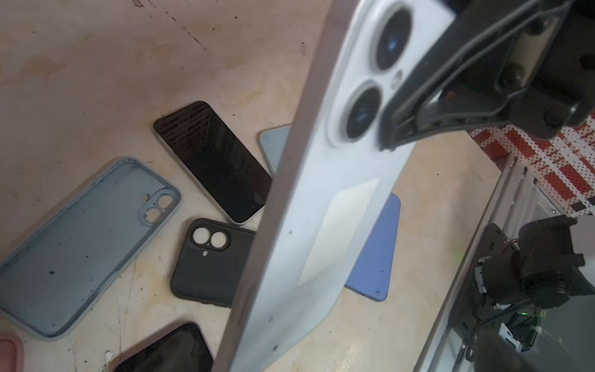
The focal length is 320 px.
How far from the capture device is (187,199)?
361 mm

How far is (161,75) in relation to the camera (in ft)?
1.334

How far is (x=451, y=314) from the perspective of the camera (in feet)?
1.375

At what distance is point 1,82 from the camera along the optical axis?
0.342 meters

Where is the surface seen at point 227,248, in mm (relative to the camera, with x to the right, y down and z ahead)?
(-70, 60, 352)

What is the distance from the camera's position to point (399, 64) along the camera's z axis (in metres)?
0.083

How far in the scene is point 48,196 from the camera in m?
0.319

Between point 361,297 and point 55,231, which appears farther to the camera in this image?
point 361,297

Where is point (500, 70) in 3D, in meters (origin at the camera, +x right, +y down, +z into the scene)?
(0.080, -0.042, 0.115)

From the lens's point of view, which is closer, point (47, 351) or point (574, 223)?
point (47, 351)

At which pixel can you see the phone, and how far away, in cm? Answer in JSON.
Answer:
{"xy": [317, 202], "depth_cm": 9.3}

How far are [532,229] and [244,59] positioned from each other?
0.439m

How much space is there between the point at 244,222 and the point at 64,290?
15.7 cm

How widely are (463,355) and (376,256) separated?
16.3 centimetres

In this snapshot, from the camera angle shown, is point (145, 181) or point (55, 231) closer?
point (55, 231)

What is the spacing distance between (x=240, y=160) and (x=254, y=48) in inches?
7.36

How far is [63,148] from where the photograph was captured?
1.111ft

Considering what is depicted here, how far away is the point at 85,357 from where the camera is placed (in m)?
0.285
